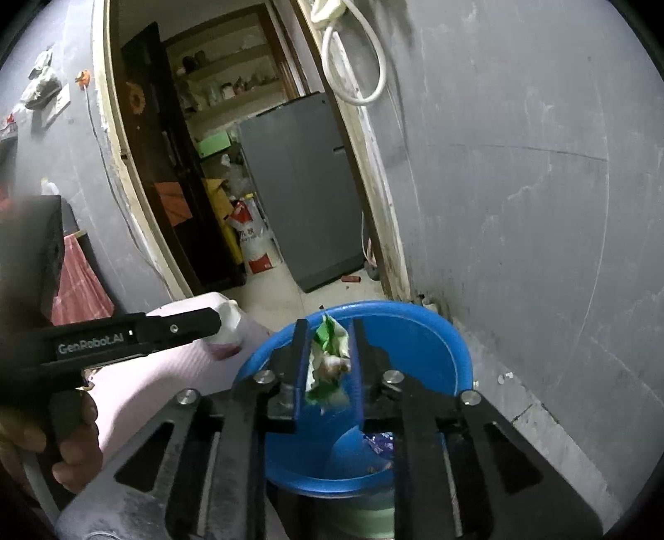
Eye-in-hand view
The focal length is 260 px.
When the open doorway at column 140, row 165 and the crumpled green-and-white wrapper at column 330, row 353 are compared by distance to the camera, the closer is the crumpled green-and-white wrapper.
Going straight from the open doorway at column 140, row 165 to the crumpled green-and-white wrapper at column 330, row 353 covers 88.0 cm.
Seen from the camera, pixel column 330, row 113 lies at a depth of 98.1 cm.
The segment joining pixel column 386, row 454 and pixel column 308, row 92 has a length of 196.5 cm.
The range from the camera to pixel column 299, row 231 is 112.2 cm.
